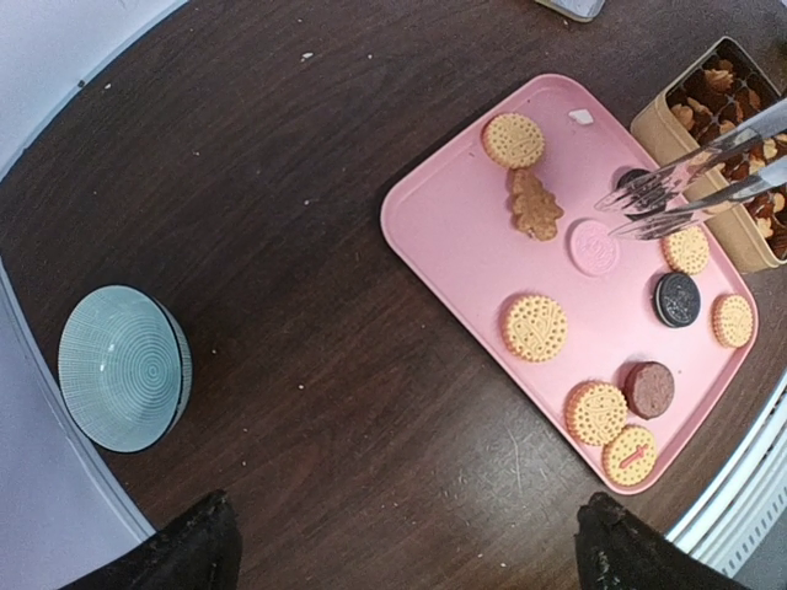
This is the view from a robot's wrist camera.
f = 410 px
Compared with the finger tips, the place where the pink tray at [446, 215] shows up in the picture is higher.
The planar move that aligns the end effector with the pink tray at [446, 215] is 0.03 m right and 0.03 m up.
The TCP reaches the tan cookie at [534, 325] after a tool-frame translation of 0.09 m right, 0.04 m down and 0.19 m forward.
